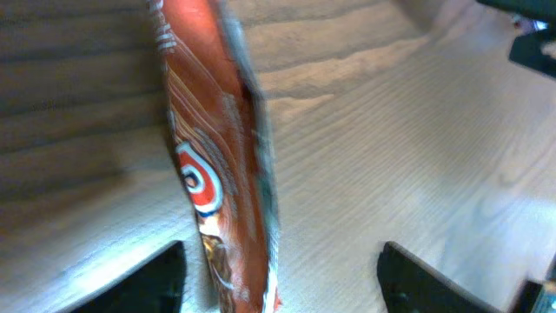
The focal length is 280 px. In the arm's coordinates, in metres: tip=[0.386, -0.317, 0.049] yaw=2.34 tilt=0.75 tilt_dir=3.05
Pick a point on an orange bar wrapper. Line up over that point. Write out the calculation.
Orange bar wrapper: pixel (232, 238)
Going straight down, the gripper lands at: (227, 231)
Error right in the picture ~ 0.003 m
Error up in the picture ~ -0.003 m
Picture right, in the arm's axes = (cos(yaw), sin(yaw)) = (cos(2.34), sin(2.34)) = (-0.696, 0.718)
Picture up, in the arm's axes = (-sin(yaw), cos(yaw)) = (-0.718, -0.696)
Move = error right * picture right + error up * picture up = 0.003 * (-0.696, 0.718) + (-0.003) * (-0.718, -0.696) = (0.000, 0.004) m
New position = tip + move = (0.386, -0.317) + (0.000, 0.004) = (0.386, -0.313) m
Length of the move = sqrt(0.000**2 + 0.004**2) = 0.004 m
Lined up before the move (within 0.02 m)? 0.004 < 0.02, so yes
